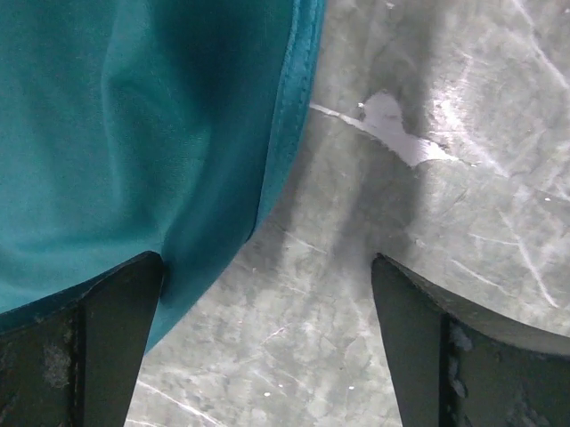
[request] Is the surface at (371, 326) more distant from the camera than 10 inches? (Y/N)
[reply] N.
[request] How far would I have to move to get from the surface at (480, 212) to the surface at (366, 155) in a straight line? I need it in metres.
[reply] 0.046 metres.
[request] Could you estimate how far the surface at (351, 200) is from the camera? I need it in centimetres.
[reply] 13.9 centimetres.
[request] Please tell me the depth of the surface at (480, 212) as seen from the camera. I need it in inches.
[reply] 5.4 inches.
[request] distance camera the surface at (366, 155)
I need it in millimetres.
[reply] 130 millimetres.
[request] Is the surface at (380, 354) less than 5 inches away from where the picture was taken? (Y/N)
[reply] N.
